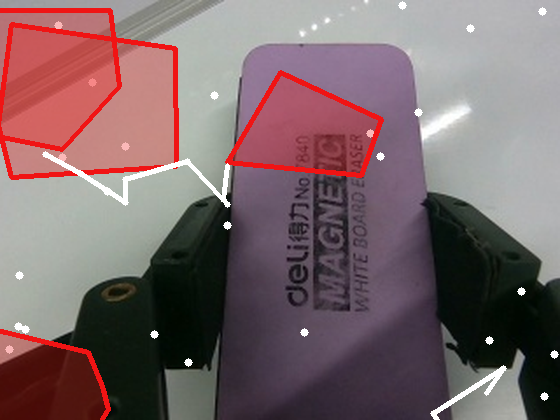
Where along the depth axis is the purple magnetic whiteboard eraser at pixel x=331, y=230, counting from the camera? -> 8.6 centimetres
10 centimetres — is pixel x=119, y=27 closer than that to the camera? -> Nope
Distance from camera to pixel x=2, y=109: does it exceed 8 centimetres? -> Yep
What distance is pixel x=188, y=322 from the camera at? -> 7.1 centimetres
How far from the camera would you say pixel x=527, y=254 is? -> 6.6 centimetres
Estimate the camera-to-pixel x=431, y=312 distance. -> 8.0 centimetres
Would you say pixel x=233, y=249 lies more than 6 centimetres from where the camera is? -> Yep
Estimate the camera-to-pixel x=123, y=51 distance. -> 16.7 centimetres
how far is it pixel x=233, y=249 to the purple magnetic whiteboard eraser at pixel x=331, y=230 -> 2.3 centimetres
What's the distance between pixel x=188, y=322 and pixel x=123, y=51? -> 14.1 centimetres
